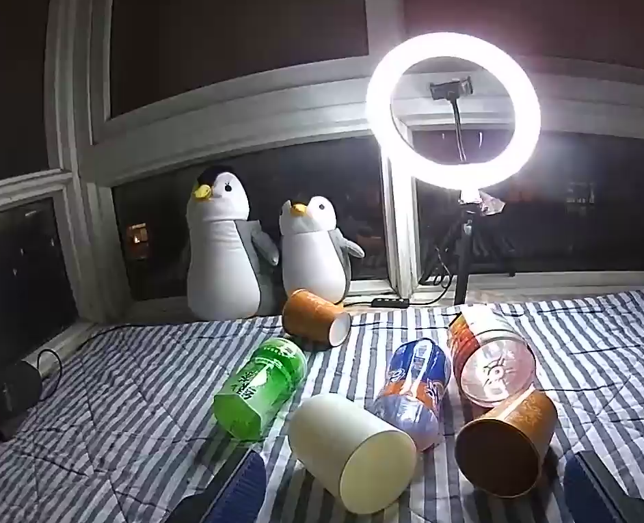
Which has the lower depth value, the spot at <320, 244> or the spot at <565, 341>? spot at <565, 341>
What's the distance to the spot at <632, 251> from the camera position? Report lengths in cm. 70.8
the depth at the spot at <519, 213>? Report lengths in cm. 75.1
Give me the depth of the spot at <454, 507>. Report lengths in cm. 27.3
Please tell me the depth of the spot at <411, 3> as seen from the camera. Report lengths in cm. 67.8
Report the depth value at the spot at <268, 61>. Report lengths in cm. 75.2
